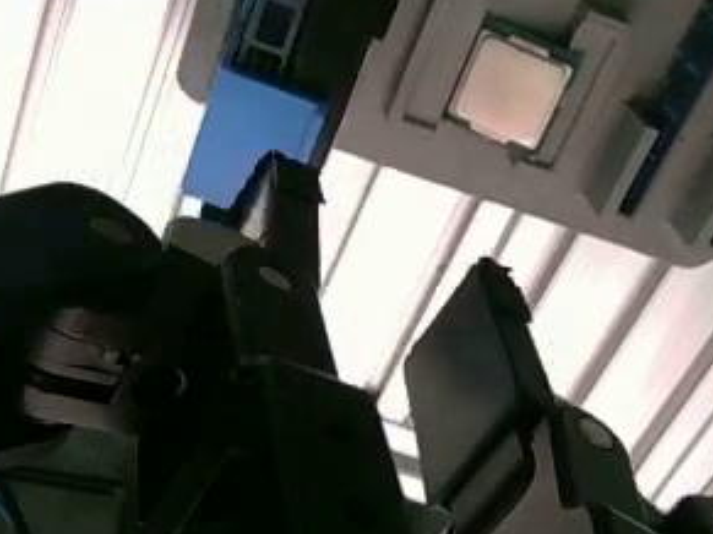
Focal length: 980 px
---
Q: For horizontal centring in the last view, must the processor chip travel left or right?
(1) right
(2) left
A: (2) left
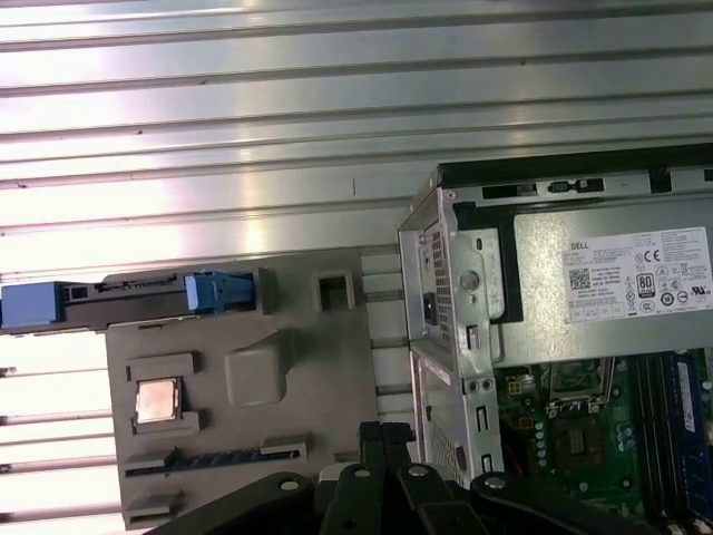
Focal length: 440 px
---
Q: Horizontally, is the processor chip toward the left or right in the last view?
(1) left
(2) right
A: (1) left
